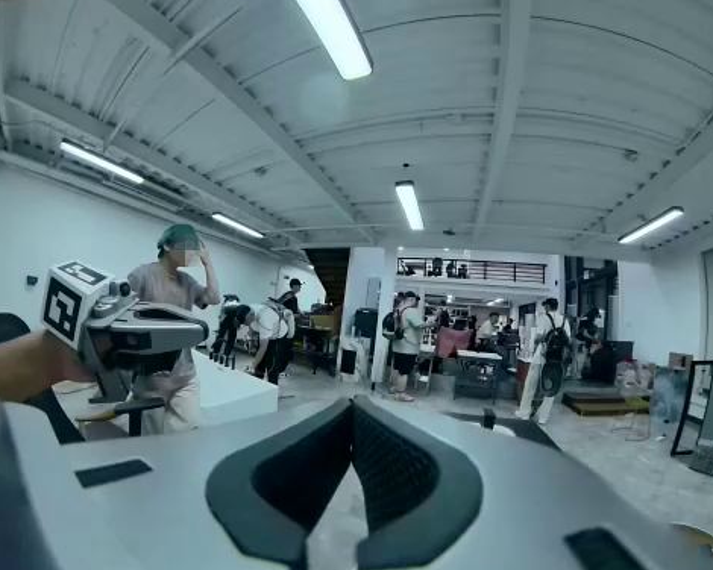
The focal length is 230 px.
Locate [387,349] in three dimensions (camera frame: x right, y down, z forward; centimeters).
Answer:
(58.3, 121.2, 418.8)

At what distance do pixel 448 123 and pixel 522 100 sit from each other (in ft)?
2.073

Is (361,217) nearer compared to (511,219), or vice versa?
(511,219)

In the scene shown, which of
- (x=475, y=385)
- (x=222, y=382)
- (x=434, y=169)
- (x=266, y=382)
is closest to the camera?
(x=222, y=382)

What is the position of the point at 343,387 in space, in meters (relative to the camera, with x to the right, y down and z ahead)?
(-0.221, 1.738, 3.687)

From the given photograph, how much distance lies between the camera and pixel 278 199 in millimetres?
3576

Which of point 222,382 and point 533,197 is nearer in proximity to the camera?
point 222,382

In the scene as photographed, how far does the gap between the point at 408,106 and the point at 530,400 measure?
372.9 cm

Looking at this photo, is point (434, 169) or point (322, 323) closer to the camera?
point (434, 169)

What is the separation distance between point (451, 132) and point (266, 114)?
1664 millimetres

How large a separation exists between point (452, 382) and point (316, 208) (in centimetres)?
387.1

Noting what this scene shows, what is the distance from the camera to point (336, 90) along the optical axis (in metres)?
1.478

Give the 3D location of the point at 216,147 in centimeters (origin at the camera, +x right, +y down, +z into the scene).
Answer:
(-165.6, -162.6, 224.0)

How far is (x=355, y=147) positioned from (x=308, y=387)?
3439mm

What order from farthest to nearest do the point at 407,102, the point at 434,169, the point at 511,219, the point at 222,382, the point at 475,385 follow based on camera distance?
the point at 475,385, the point at 511,219, the point at 434,169, the point at 222,382, the point at 407,102

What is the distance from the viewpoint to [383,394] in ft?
11.276

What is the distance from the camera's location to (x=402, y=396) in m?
3.274

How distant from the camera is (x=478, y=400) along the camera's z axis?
327.3 centimetres

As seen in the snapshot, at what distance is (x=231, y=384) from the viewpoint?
5.623 ft

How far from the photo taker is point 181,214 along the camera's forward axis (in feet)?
12.361

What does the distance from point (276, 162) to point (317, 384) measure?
3.407 metres

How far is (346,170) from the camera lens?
2634mm

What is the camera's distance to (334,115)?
1.764m
